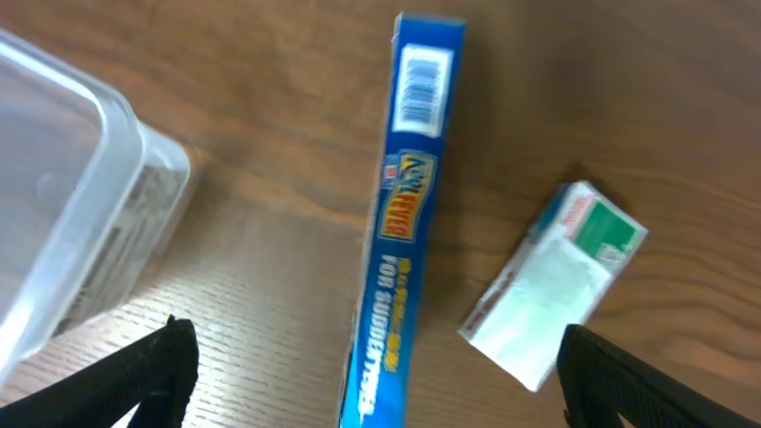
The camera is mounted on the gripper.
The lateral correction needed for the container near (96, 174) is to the left.
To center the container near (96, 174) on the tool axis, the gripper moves 10.6 cm left and 2.4 cm up.
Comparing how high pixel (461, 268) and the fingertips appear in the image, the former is higher.
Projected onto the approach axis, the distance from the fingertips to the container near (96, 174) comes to 6.5 cm.
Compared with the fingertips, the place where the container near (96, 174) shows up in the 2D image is higher.
